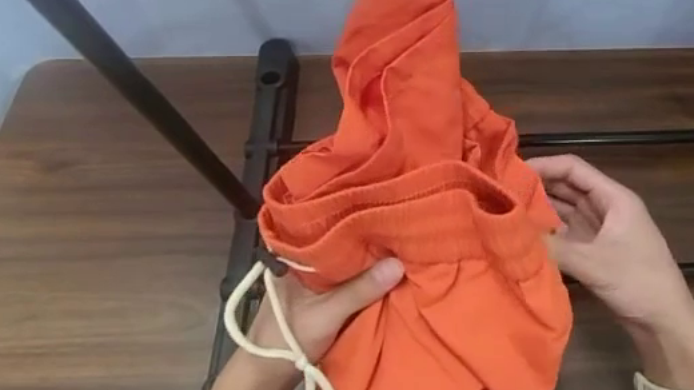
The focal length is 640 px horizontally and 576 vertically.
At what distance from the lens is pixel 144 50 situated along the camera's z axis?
814 mm

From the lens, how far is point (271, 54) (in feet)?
2.419

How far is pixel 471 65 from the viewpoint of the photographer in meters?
0.737

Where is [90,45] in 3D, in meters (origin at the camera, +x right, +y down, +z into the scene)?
(-0.145, -0.096, 0.387)

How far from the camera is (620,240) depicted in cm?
37.6

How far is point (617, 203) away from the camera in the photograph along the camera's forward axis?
38.8cm

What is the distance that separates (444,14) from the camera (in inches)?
13.03

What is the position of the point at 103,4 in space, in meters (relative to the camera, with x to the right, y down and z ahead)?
(-0.263, -0.232, 0.725)

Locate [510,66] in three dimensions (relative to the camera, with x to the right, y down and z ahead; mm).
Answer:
(192, -166, 726)

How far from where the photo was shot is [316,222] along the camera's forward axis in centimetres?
34.3

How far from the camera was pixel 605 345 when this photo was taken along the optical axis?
0.576 metres

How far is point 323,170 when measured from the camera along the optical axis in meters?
0.327
